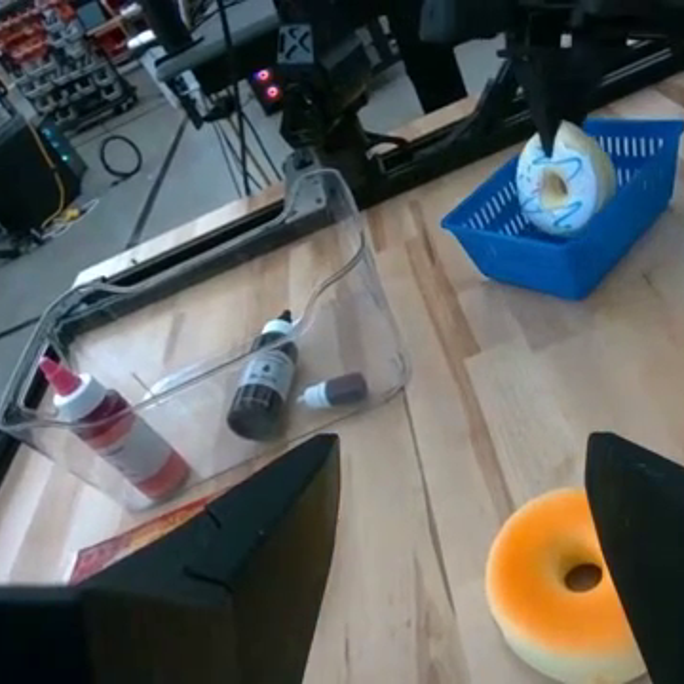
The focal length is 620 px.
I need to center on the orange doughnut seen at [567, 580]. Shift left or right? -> That's right.
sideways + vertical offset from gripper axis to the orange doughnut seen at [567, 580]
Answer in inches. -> It's 2.2 in to the right and 5.0 in down in the gripper's frame.
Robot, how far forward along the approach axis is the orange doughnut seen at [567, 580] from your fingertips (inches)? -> 4.6 in in the pointing direction.
